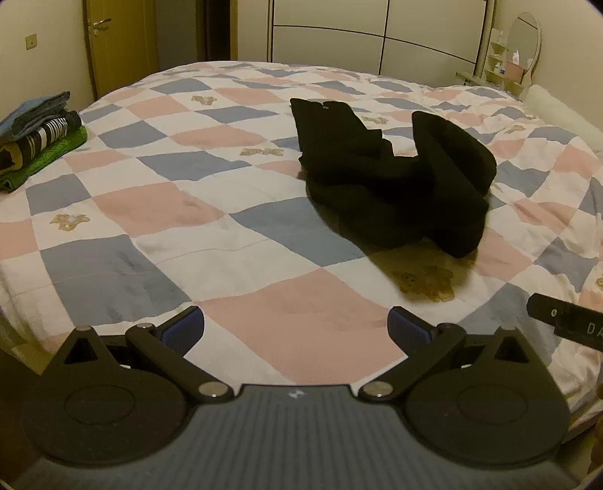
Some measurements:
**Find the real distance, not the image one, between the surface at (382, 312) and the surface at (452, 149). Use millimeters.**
212 mm

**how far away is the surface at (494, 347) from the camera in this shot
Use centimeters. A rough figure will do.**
7 cm

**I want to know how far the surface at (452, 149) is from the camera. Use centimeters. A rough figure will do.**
29 cm

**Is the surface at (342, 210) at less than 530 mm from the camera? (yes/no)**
Yes

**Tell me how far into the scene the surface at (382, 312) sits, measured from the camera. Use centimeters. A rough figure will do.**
26 cm

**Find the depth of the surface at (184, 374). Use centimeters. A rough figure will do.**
6 cm

